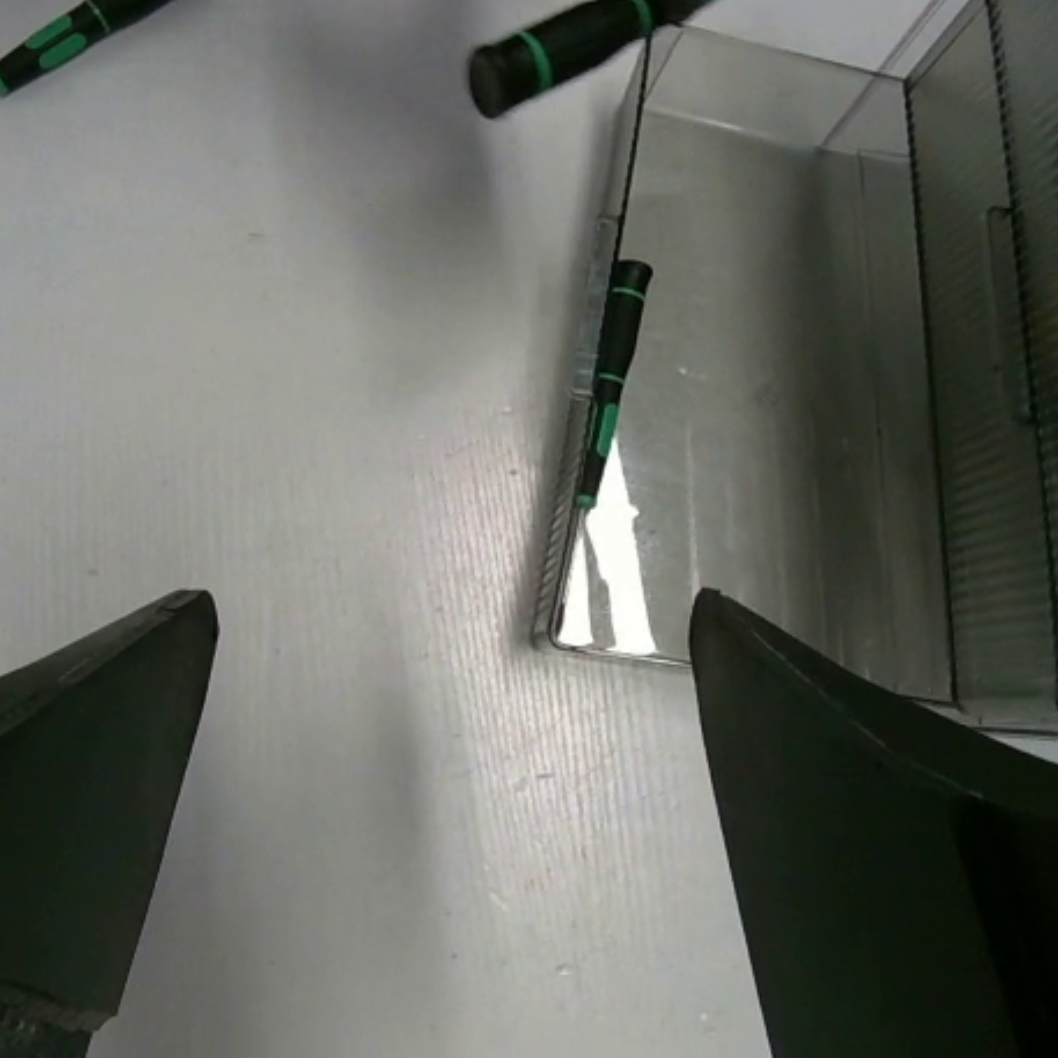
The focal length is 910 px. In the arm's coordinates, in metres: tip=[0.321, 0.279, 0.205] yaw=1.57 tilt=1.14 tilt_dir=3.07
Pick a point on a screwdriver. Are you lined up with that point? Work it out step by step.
Screwdriver: at (114, 15)
Spot straight below the gripper: (399, 686)
Error right in the picture ≈ -0.123 m
Error up in the picture ≈ 0.264 m
Picture right, in the arm's axes = (cos(yaw), sin(yaw)) = (cos(1.57), sin(1.57)) = (0.001, 1.000)
Picture up, in the arm's axes = (-sin(yaw), cos(yaw)) = (-1.000, 0.001)
Move = error right × picture right + error up × picture up = -0.123 × (0.001, 1.000) + 0.264 × (-1.000, 0.001) = (-0.264, -0.123) m
Target = tip + move = (0.321, 0.279) + (-0.264, -0.123) = (0.057, 0.156) m
Length of the move = √((-0.264)² + (-0.123)²) = 0.291 m
Lined up (within 0.02 m)? 0.291 ≥ 0.02, so no
